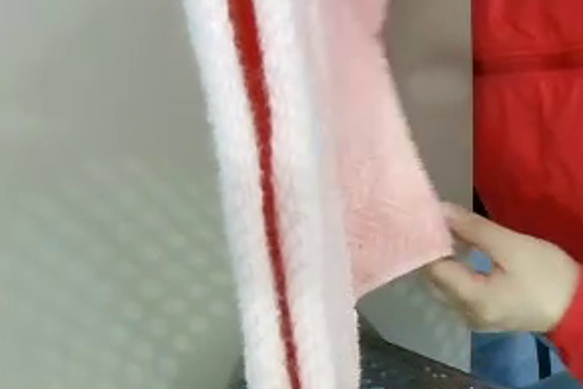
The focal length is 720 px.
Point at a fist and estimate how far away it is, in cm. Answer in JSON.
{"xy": [527, 289], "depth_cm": 48.8}
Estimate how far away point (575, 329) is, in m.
0.49
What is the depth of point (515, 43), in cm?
53.2
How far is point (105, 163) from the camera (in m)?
0.51
